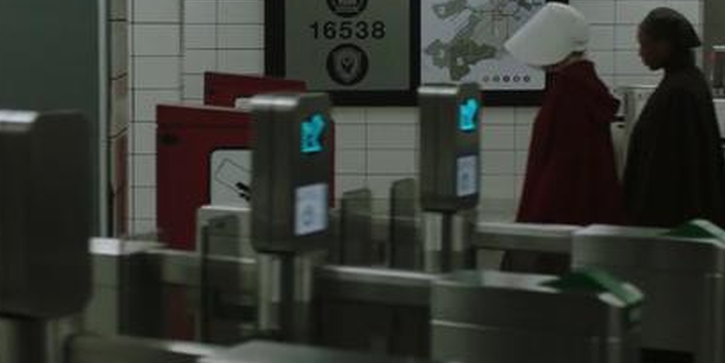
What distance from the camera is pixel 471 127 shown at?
282 cm

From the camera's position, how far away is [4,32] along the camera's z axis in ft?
13.7

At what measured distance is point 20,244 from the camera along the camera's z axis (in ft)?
4.16

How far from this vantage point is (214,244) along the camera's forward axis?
2.71m

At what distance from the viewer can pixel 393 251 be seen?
3.57 metres

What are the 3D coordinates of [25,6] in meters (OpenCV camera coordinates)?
(-1.09, -0.57, 4.19)

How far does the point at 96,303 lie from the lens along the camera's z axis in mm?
2742

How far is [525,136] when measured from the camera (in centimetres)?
1068

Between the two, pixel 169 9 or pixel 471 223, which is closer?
pixel 471 223

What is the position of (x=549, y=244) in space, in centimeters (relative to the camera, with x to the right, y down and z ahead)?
(46, 15, 332)

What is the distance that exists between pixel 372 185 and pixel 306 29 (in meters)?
1.35

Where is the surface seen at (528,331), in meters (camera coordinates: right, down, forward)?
(0.28, 0.26, 2.35)

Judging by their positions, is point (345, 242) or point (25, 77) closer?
point (345, 242)

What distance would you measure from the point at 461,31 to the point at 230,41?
1.84 metres

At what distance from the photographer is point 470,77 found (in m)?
10.7

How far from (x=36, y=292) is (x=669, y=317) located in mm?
2031

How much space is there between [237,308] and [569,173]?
1.87 meters

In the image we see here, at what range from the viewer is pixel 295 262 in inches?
79.7

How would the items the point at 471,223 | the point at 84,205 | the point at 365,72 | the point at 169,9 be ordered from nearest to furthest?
the point at 84,205 → the point at 471,223 → the point at 169,9 → the point at 365,72

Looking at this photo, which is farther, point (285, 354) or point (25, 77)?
point (25, 77)

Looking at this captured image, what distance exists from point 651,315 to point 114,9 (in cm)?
234

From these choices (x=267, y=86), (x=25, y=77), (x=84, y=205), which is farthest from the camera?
(x=267, y=86)

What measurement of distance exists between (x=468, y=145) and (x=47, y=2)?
1.93m
